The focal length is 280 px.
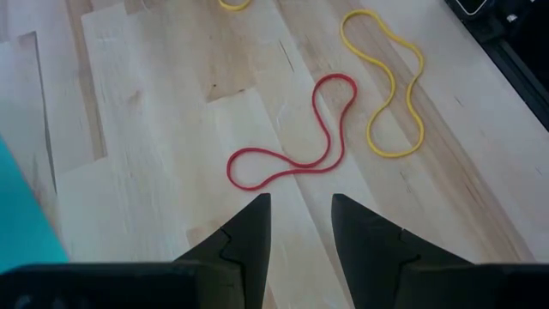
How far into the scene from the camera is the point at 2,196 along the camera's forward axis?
0.211m

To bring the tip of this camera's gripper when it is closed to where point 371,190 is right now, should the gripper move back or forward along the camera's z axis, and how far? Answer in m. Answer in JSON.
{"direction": "forward", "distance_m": 0.089}

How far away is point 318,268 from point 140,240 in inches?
4.98

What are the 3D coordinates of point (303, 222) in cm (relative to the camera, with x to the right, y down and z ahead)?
(1.8, 4.6, 19.4)

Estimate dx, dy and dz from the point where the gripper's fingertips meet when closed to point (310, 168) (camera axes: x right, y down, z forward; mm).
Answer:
(14, -11, 96)

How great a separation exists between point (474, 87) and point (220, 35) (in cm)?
21.7

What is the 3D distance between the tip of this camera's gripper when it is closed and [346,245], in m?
0.026

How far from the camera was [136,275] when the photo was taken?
34 mm

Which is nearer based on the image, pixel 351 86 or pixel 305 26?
pixel 351 86

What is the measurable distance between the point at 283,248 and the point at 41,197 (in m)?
0.189

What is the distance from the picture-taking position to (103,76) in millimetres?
243

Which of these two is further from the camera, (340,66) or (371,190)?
(340,66)

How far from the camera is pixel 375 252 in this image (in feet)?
0.228

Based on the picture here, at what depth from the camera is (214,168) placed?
0.210 metres

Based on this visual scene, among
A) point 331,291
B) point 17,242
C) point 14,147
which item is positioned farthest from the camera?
point 14,147

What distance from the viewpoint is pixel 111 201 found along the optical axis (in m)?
0.207

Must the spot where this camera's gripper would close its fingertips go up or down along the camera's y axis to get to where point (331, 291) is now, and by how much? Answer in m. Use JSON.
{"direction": "down", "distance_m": 0.068}

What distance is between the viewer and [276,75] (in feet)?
0.763

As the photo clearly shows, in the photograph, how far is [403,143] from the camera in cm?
20.7

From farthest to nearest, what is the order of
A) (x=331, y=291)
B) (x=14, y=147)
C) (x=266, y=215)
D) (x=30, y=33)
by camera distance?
(x=30, y=33), (x=14, y=147), (x=331, y=291), (x=266, y=215)

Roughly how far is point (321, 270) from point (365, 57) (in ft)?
0.564

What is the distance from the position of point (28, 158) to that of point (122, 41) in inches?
4.97

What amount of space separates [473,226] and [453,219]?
0.013 m

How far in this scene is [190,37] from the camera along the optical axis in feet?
0.822

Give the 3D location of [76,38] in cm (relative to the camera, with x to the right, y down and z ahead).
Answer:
(-18.8, -11.2, 25.9)

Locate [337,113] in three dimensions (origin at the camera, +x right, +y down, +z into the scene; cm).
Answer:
(4.8, -3.4, 21.8)

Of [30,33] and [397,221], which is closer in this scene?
[397,221]
